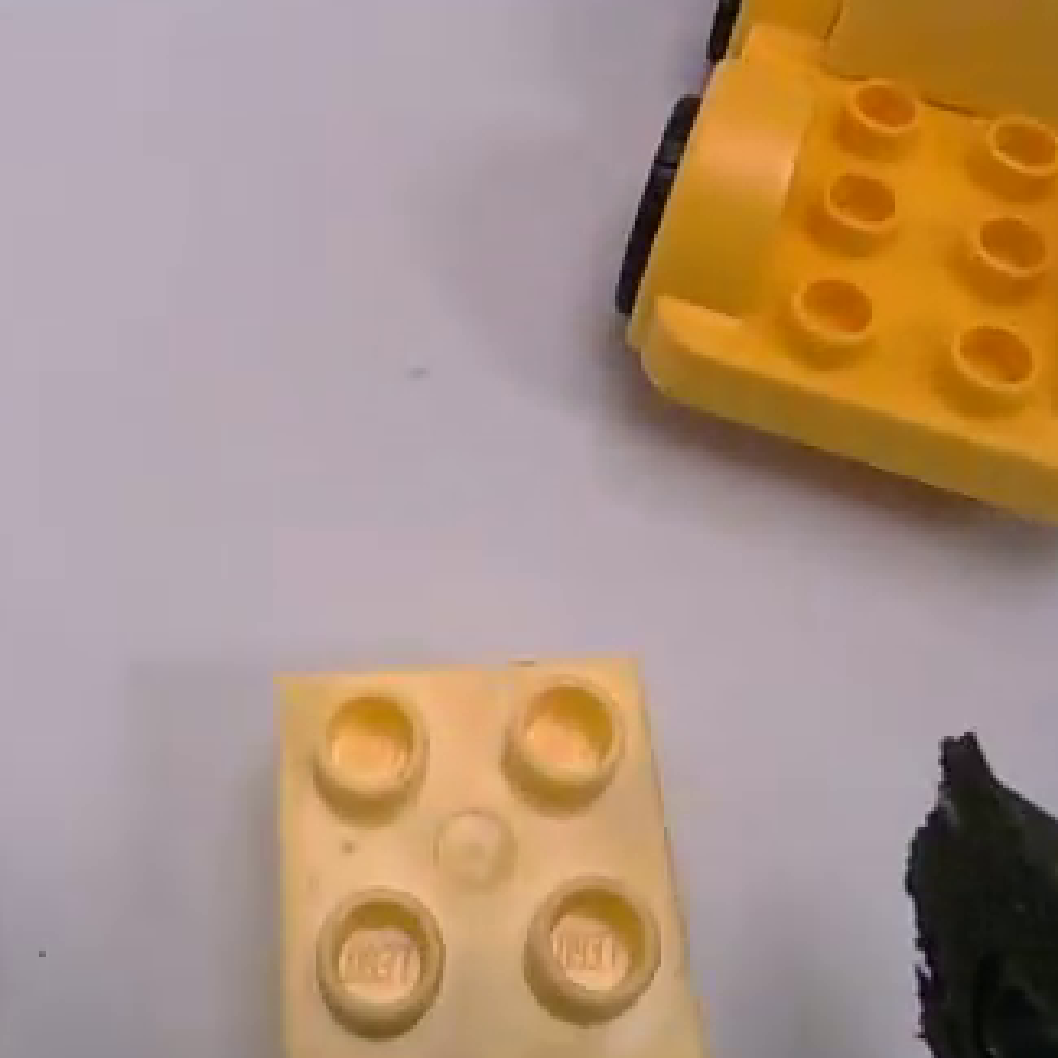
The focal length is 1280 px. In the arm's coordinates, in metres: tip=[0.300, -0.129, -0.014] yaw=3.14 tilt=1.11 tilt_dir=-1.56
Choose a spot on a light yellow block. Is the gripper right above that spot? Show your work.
Light yellow block: at (489, 997)
Going straight down, the gripper lands at: (414, 866)
Gap right in the image ≈ 0.006 m
Gap up in the image ≈ -0.010 m
Image right, in the arm's axes = (cos(yaw), sin(yaw)) = (cos(3.14), sin(3.14)) = (-1.000, 0.002)
Image up, in the arm's axes = (-sin(yaw), cos(yaw)) = (-0.002, -1.000)
Move = gap right · image right + gap up · image up = 0.006 · (-1.000, 0.002) + (-0.010) · (-0.002, -1.000) = (-0.006, 0.010) m
New position = tip + move = (0.300, -0.129) + (-0.006, 0.010) = (0.294, -0.119) m
Length of the move = √((-0.006)² + 0.010²) = 0.012 m
Lined up (within 0.02 m)? 0.012 < 0.02, so yes
